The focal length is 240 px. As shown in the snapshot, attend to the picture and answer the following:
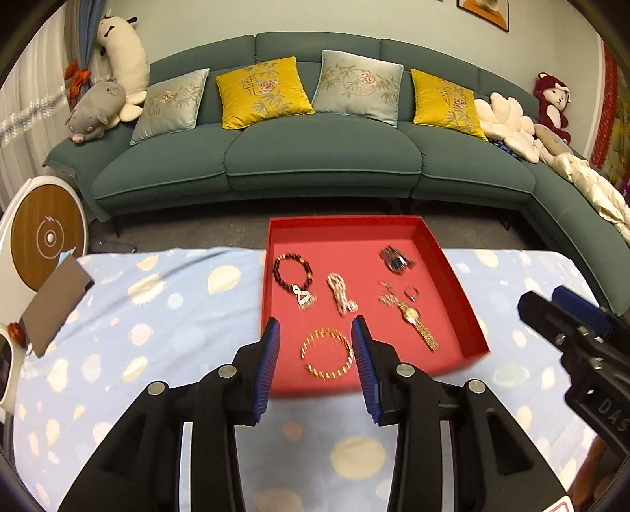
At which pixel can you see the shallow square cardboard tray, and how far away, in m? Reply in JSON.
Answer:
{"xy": [452, 291], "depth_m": 0.284}

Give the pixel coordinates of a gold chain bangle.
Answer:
(326,357)

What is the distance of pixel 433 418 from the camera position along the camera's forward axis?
0.05 m

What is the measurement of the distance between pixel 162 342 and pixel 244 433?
0.498 feet

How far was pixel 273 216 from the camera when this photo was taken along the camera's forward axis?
3.540 ft

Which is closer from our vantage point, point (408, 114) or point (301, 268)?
point (301, 268)

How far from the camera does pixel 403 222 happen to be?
0.37 meters

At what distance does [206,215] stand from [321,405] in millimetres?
1099

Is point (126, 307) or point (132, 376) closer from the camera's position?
point (132, 376)

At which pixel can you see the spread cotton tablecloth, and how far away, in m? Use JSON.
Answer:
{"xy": [157, 322], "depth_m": 0.275}

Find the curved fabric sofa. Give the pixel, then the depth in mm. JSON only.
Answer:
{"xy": [323, 157], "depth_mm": 754}

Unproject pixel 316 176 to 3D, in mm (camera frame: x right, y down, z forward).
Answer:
(0, -296, 781)

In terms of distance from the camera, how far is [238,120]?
900mm

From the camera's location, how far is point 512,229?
1081 mm

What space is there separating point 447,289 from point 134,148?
4.290 ft

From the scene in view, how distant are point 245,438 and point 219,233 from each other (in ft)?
3.08

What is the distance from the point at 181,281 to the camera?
324 millimetres

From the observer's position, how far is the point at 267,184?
2.624 feet

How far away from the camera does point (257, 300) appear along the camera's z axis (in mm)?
306

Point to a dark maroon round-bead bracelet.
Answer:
(292,271)

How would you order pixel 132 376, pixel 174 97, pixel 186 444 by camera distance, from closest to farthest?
pixel 186 444 → pixel 132 376 → pixel 174 97

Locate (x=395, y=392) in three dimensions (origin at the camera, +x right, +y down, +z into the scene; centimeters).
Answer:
(2.6, 4.2, 6.9)
